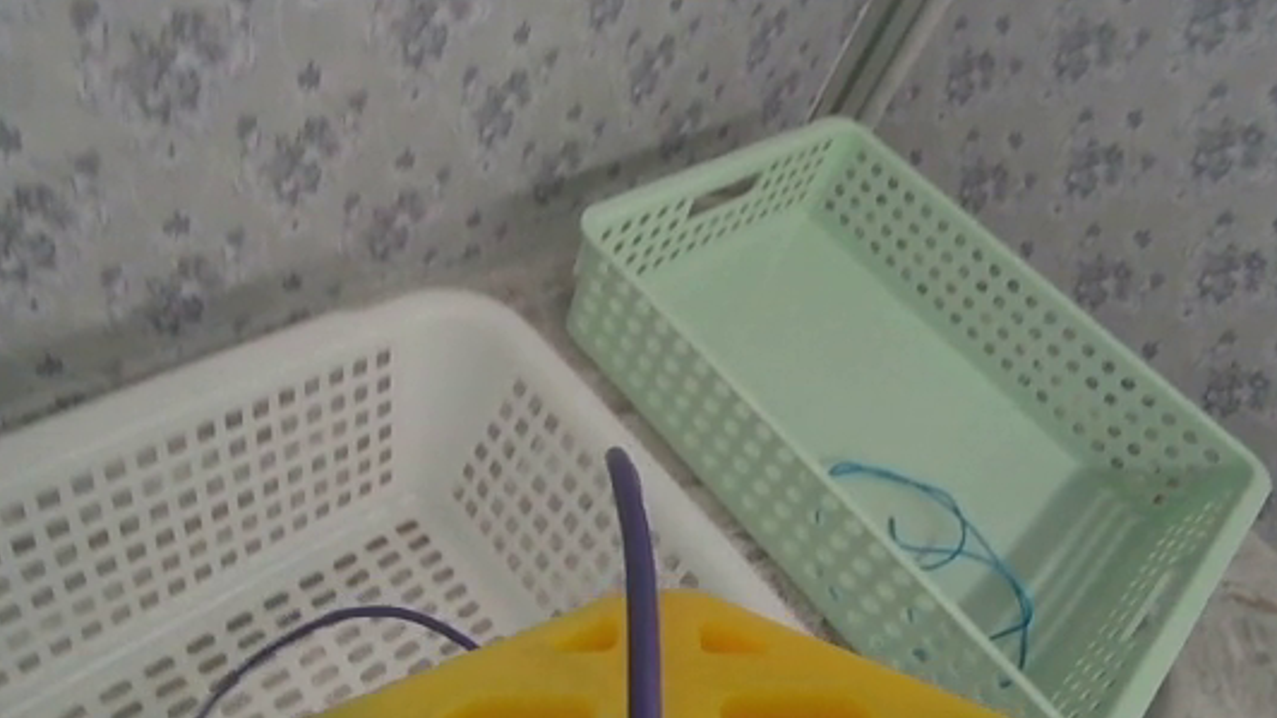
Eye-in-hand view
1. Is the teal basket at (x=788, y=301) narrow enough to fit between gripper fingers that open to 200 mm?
no
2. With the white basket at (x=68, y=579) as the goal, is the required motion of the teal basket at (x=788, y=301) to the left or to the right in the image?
left
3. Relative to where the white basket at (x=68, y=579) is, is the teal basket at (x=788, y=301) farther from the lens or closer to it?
farther
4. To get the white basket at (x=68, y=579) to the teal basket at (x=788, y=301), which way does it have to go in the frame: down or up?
up
